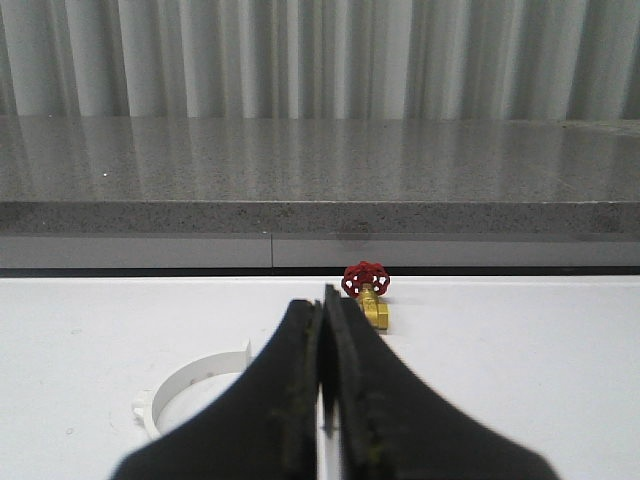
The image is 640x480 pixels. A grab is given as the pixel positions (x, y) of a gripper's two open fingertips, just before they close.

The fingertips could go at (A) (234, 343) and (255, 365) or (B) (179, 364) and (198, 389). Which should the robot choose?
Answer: B

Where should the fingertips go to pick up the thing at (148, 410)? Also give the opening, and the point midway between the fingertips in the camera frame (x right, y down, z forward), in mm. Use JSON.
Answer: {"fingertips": [[155, 375], [194, 397]], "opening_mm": 48, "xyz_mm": [-120, 138, 404]}

